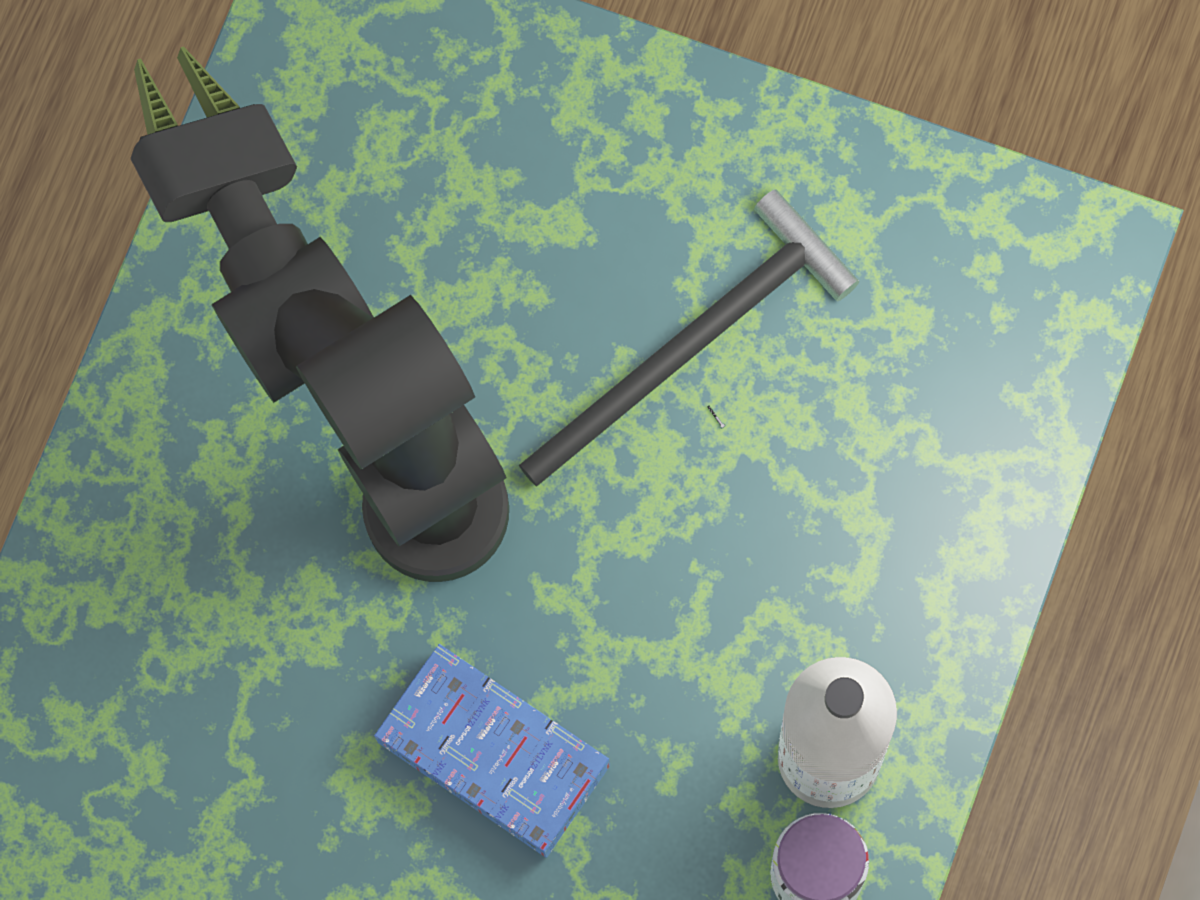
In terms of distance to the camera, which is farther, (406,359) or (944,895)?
(944,895)

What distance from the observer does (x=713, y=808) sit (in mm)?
3032

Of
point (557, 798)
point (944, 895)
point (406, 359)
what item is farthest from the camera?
point (944, 895)

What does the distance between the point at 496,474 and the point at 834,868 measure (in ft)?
1.382

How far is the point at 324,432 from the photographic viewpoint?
122.70 inches

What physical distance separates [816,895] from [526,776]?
0.272 meters

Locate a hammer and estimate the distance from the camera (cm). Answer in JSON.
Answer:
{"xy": [702, 331], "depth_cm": 310.3}

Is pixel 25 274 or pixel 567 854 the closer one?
pixel 567 854

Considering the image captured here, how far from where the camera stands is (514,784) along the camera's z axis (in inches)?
118.07

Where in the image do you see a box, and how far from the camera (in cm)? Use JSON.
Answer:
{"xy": [492, 750], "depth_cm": 300.6}

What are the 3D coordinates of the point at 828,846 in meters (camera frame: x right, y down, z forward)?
(0.186, 0.322, 2.908)

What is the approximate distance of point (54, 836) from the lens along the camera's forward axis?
304.0 centimetres

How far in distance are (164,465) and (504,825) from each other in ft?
1.443

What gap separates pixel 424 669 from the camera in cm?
302.3

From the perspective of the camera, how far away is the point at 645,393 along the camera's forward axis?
309.8cm

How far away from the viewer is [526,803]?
9.826 feet

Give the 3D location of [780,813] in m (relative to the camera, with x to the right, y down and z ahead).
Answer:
(0.153, 0.308, 3.030)

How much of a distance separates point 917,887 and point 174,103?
1.521 metres

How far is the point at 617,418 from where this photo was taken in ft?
10.160
